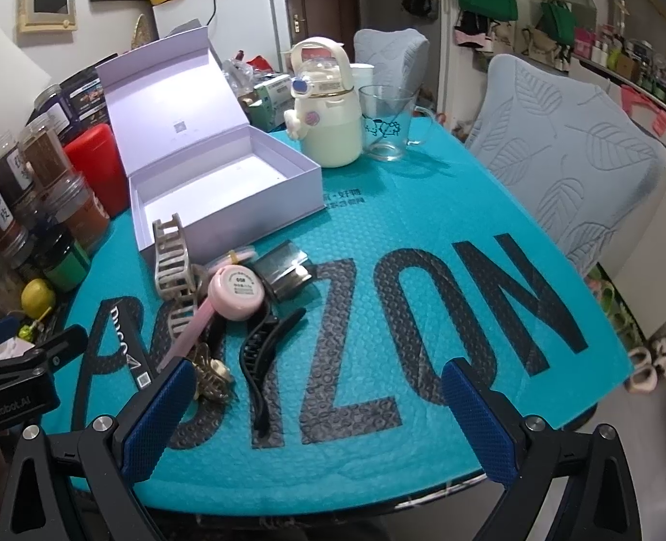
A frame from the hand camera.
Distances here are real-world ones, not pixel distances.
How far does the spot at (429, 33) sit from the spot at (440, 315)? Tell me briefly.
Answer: roughly 243.0 centimetres
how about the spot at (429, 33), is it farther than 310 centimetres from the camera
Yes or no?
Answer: no
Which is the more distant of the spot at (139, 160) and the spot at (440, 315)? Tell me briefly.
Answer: The spot at (139, 160) is more distant.
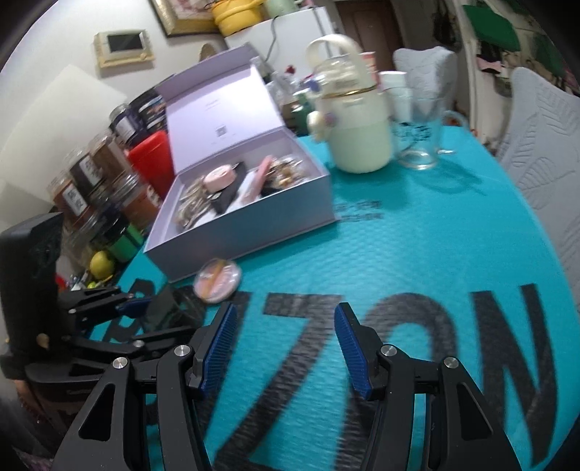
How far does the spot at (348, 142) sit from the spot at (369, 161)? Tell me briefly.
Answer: roughly 4.0 centimetres
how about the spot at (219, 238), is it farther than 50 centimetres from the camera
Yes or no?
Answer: no
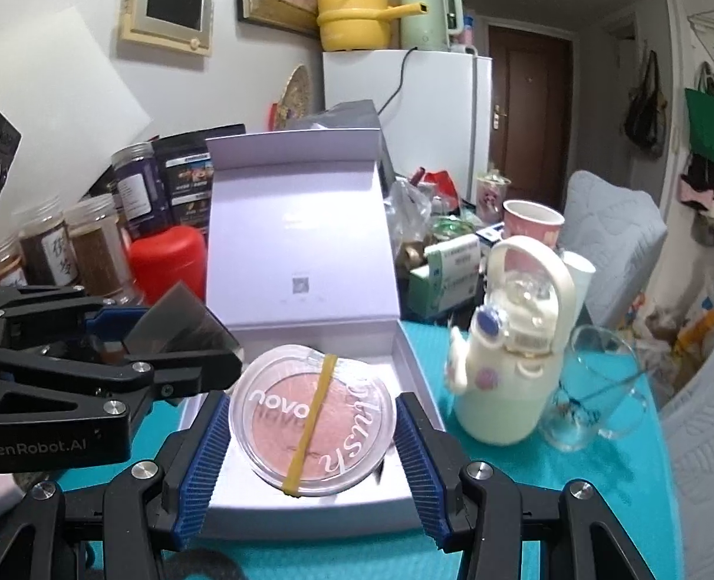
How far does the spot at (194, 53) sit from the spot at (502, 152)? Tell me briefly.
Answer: roughly 360.1 centimetres
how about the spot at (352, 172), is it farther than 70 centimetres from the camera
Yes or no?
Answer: no
